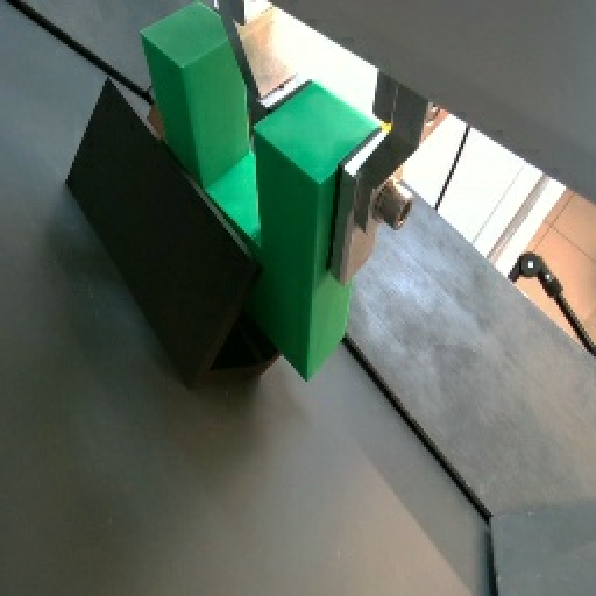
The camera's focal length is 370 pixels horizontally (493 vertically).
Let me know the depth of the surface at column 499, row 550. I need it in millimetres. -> 241
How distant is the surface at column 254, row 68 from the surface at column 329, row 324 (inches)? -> 3
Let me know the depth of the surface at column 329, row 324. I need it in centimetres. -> 16
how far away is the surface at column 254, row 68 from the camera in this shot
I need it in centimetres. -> 12
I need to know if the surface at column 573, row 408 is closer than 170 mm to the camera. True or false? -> false
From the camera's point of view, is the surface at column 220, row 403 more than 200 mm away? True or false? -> false
